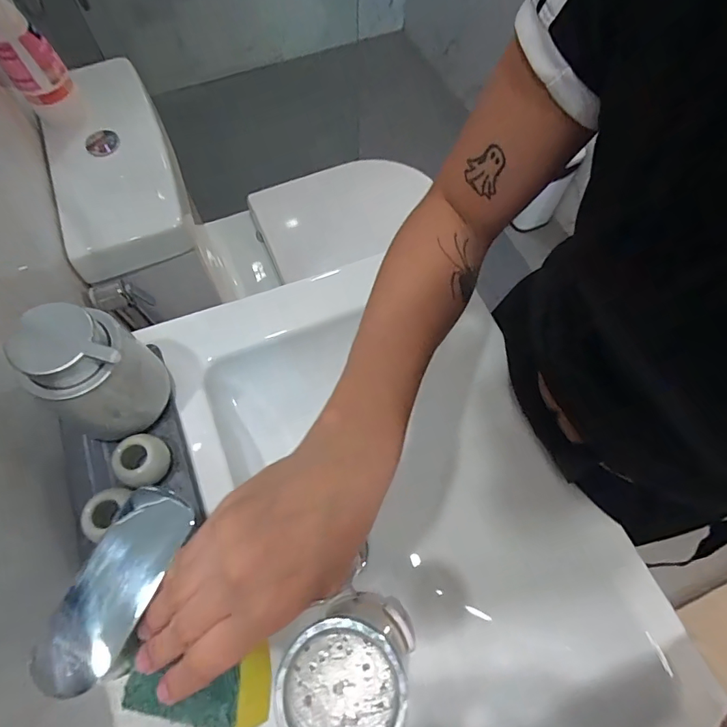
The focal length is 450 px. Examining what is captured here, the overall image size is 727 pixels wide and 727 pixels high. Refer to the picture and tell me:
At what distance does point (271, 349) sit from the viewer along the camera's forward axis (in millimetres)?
489

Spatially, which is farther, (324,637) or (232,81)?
(232,81)

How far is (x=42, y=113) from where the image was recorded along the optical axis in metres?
0.654

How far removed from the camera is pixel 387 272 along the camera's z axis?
31.5cm

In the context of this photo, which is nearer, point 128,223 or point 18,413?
point 18,413

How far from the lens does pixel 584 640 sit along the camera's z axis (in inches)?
15.57

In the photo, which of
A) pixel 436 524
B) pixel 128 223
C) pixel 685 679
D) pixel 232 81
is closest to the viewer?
pixel 685 679

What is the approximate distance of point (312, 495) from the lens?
21.9 cm

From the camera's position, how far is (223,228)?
3.655ft

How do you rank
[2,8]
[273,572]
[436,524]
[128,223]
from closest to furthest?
[273,572] < [436,524] < [2,8] < [128,223]

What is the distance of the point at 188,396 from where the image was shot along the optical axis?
452 millimetres

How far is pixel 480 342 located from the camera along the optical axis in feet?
1.607

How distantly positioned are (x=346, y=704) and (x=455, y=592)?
0.266 m

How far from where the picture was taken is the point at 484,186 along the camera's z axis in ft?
0.957

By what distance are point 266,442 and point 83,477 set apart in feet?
0.578

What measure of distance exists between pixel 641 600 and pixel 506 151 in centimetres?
37.9

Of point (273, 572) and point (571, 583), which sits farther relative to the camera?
point (571, 583)

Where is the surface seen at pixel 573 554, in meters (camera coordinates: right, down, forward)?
(0.195, 0.177, 0.421)

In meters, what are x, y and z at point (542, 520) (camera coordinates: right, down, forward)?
(0.172, 0.151, 0.437)

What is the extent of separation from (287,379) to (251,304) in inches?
3.59

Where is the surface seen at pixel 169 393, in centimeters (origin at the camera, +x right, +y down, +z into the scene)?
(-18.1, 2.8, 42.4)

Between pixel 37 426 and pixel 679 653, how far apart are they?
570mm

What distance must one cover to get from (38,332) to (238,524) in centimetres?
22.0
